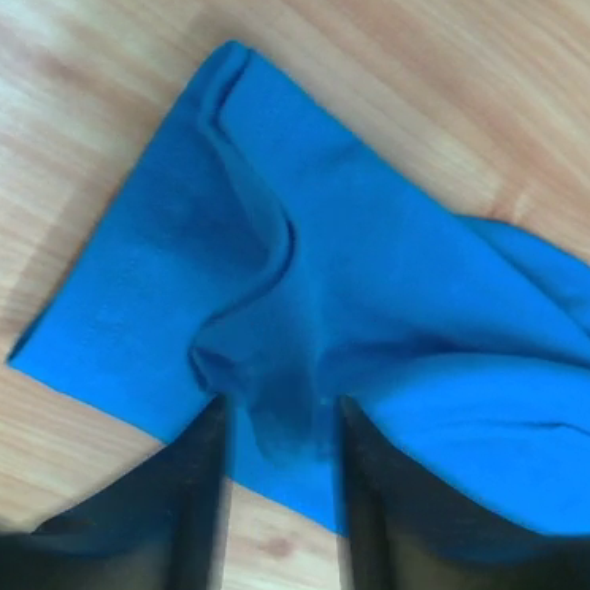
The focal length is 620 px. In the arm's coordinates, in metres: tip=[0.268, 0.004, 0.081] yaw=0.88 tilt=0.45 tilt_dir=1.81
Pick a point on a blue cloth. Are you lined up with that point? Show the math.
Blue cloth: at (267, 267)
Spot straight below the gripper: (226, 288)
Gap right in the picture ≈ 0.013 m
Gap up in the picture ≈ 0.007 m
Picture right, in the arm's axes = (cos(yaw), sin(yaw)) = (cos(0.88), sin(0.88)) = (0.637, 0.771)
Picture up, in the arm's axes = (-sin(yaw), cos(yaw)) = (-0.771, 0.637)
Move = gap right × picture right + gap up × picture up = 0.013 × (0.637, 0.771) + 0.007 × (-0.771, 0.637) = (0.003, 0.014) m
Goal = tip + move = (0.268, 0.004) + (0.003, 0.014) = (0.271, 0.018) m
Length of the move = √(0.003² + 0.014²) = 0.014 m
Lined up (within 0.02 m)? 0.014 < 0.02, so yes
